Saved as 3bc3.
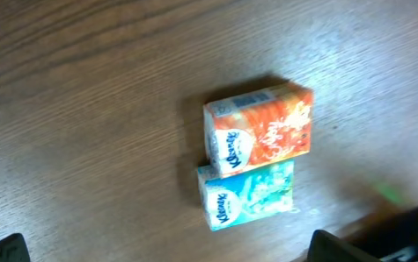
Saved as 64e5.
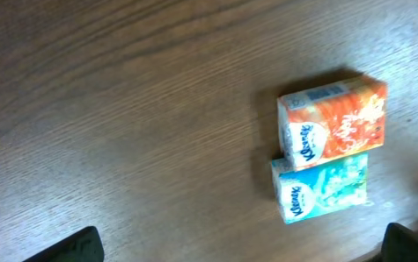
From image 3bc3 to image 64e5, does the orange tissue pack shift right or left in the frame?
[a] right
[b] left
a
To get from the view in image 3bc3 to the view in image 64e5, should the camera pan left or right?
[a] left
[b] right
a
